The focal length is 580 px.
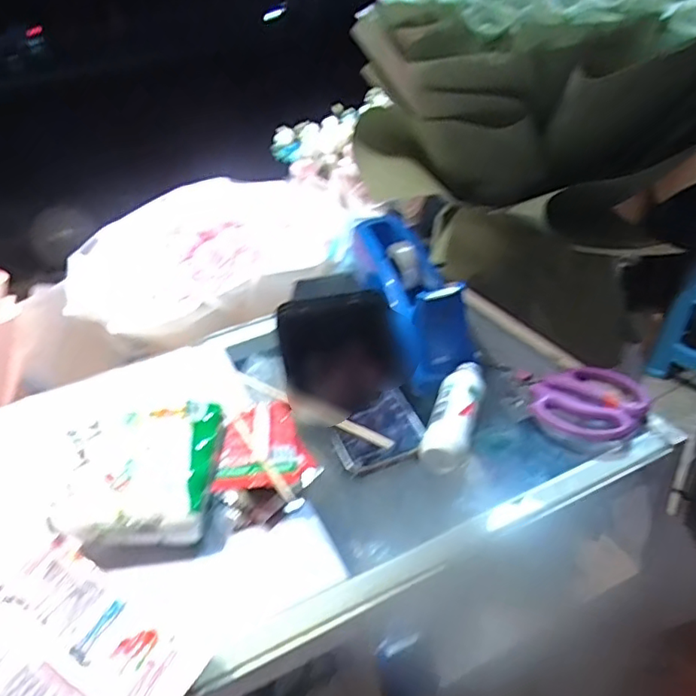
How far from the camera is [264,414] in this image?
522mm

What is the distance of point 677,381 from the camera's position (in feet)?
5.518

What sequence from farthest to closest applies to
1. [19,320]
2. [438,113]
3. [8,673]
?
[19,320] > [438,113] > [8,673]

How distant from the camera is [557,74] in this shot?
1.878 feet

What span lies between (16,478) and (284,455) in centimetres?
23.9

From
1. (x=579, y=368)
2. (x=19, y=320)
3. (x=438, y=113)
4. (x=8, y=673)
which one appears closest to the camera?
(x=8, y=673)

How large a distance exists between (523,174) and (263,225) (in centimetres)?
49.6

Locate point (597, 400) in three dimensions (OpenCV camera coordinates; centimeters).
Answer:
(21.8, 4.6, 51.2)

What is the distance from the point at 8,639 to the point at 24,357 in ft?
2.857

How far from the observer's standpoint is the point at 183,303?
2.915ft

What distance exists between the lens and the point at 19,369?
112.2cm

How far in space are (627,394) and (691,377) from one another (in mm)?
1363

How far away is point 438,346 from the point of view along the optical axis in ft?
1.801

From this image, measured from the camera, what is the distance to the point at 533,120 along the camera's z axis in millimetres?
580

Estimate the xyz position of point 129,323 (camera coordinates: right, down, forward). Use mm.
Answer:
(-322, -37, 856)

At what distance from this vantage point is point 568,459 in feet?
1.577

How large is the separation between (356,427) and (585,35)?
1.367ft

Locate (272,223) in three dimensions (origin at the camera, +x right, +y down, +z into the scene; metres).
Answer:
(-0.136, -0.222, 1.040)

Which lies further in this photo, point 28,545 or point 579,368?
point 579,368

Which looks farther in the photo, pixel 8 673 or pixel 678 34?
pixel 678 34

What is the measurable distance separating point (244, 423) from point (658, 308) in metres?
1.970

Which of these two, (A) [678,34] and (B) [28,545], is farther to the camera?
(A) [678,34]

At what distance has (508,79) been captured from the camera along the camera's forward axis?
1.935 ft
